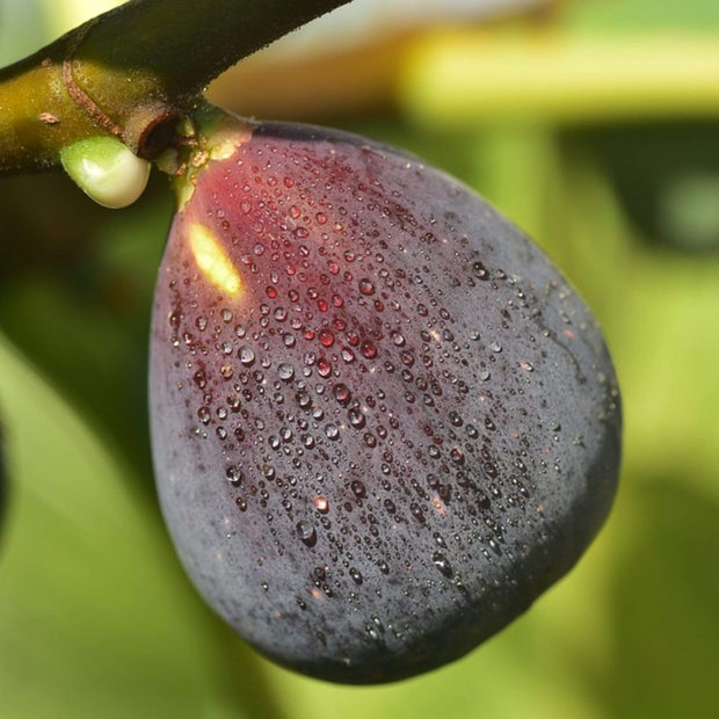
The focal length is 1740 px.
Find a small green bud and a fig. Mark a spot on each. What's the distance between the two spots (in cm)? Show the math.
Small green bud: at (106, 171), depth ~ 14.8 cm
Fig: at (368, 406), depth ~ 15.2 cm
Offset across the image ~ 3.0 cm
Depth offset = 15.2 - 14.8 = 0.4 cm
Straight-line distance = sqrt(offset across the image**2 + depth offset**2) = sqrt(3.0**2 + 0.4**2) = 3.0 cm
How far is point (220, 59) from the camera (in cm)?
14.2
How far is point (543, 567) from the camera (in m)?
0.163
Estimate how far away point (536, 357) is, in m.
0.159
